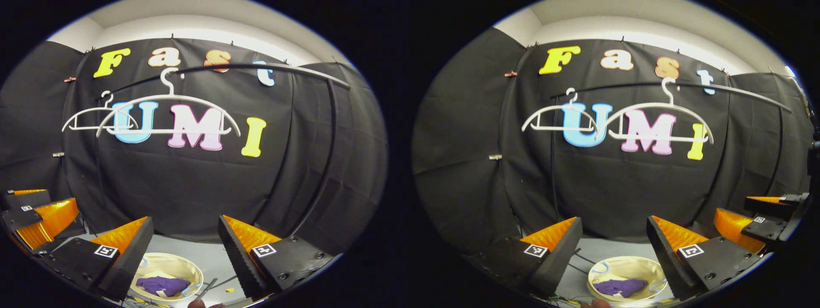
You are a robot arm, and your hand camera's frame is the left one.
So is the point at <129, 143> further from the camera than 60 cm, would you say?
yes
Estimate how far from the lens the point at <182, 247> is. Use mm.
around 905 mm
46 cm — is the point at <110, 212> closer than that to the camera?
no
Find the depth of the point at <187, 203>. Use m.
around 0.916 m
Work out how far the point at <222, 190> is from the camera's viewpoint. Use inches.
around 36.9 in
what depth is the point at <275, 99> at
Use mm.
around 893 mm
